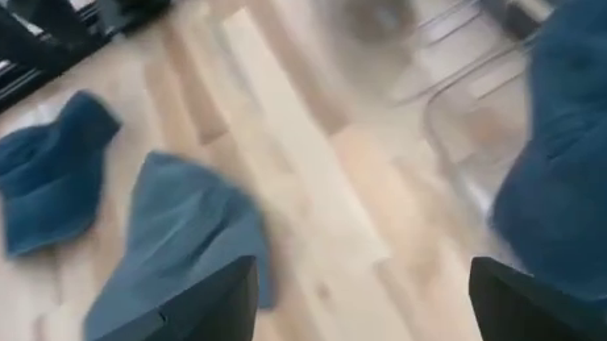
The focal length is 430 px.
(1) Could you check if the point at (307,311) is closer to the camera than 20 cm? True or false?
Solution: False.
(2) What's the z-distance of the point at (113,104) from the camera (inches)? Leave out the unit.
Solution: 24.7
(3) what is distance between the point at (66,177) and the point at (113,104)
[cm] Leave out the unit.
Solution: 13.4
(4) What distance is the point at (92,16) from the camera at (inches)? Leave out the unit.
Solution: 28.2
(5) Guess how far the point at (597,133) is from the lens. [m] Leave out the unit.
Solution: 0.236
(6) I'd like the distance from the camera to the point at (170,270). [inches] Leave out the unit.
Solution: 16.3
